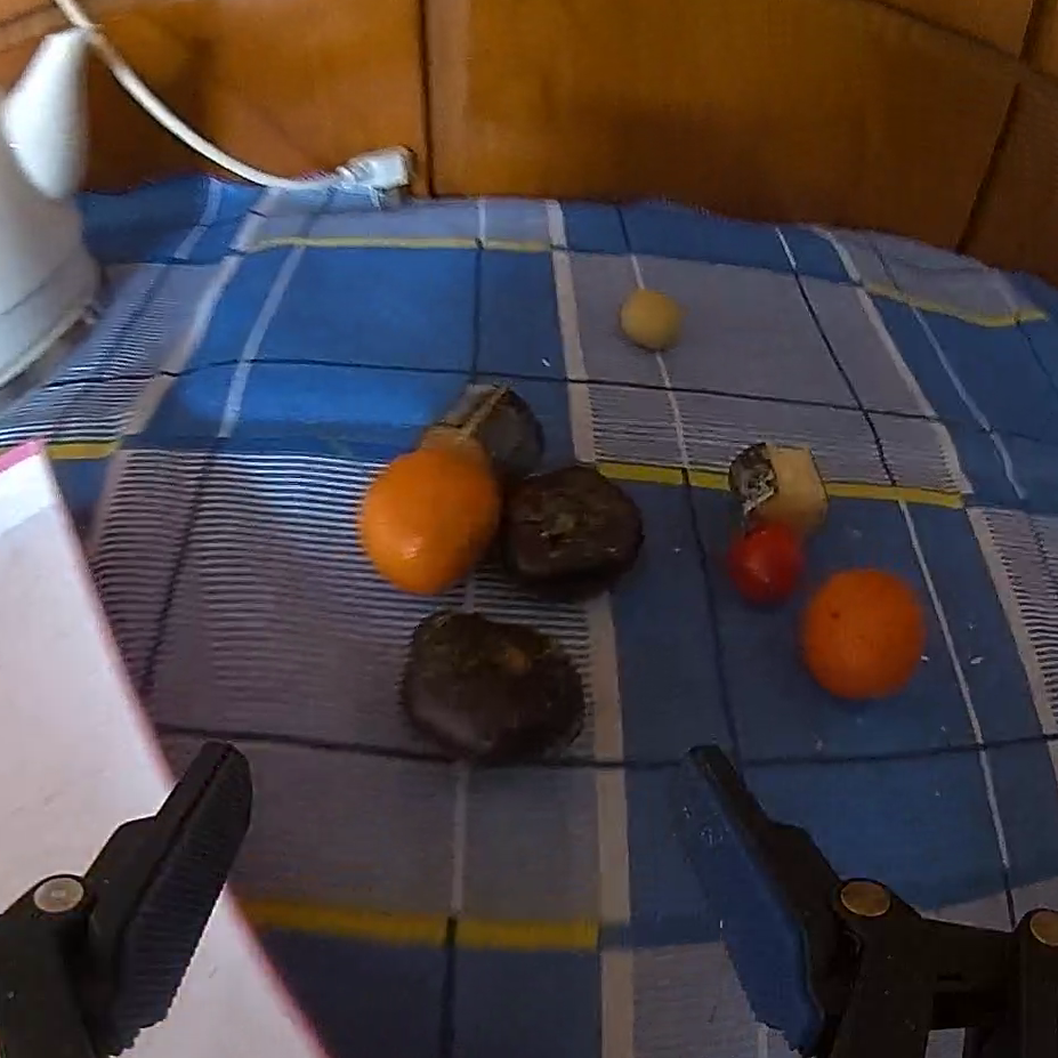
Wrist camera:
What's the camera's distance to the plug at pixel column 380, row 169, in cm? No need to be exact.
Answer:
35
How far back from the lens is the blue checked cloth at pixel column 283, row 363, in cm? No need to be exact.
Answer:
27
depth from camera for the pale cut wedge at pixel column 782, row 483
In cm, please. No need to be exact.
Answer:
21
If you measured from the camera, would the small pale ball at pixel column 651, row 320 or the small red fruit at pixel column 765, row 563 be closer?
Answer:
small red fruit
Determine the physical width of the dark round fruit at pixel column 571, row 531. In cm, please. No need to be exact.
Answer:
4
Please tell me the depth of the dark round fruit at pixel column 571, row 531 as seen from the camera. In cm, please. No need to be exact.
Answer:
20
